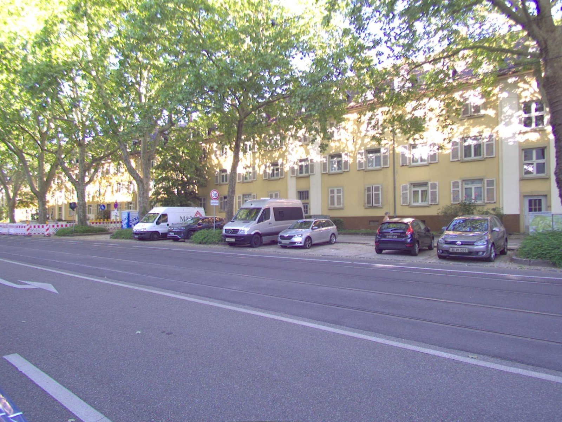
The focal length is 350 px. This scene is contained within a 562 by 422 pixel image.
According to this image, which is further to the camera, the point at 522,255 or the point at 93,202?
the point at 93,202

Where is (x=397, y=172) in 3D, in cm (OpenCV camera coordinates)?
(893, -290, 2741)

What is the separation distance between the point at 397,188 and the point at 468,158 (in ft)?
16.8

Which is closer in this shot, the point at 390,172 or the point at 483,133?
the point at 483,133

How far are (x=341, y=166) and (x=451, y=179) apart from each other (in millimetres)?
8579

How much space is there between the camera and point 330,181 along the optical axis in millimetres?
30756

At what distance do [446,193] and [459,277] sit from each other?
18.8m

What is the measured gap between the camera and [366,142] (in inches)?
1139

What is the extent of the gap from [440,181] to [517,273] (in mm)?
17414

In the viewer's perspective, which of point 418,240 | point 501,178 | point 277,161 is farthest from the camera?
point 277,161

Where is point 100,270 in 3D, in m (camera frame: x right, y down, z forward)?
(-5.03, 1.62, 9.57)

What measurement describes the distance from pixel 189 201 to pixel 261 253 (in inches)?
943

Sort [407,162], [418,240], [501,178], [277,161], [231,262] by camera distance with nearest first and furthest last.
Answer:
[231,262] → [418,240] → [501,178] → [407,162] → [277,161]

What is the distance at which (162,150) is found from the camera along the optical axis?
3584cm

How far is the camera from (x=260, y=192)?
35.4 m

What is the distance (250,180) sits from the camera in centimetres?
3660

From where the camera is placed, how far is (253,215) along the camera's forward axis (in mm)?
20377

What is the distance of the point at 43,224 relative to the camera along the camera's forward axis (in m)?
39.3

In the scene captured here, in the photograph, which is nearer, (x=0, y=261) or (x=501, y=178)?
(x=0, y=261)

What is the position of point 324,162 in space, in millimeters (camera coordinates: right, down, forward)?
(3792, -4129, 31085)

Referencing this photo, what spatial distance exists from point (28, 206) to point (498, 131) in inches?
2942

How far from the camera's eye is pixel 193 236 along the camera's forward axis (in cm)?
2271

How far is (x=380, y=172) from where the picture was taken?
2822 centimetres
